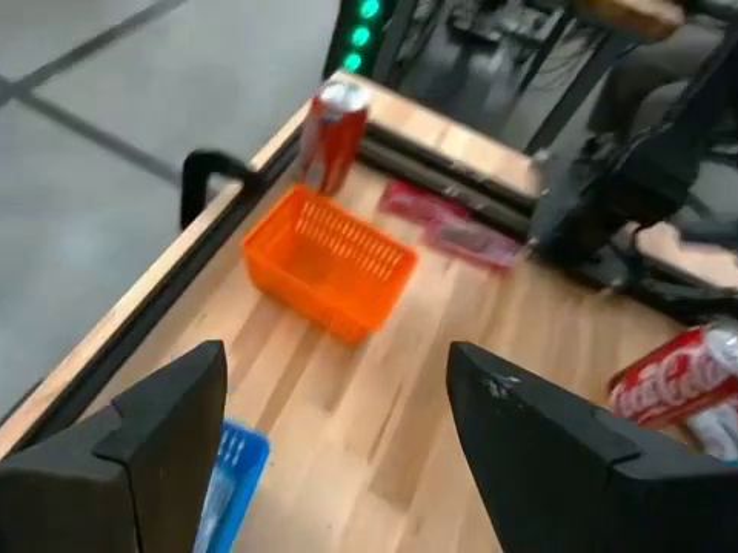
gripper-closest of the blue basket at <243, 446> and the orange basket at <329, 266> = the blue basket
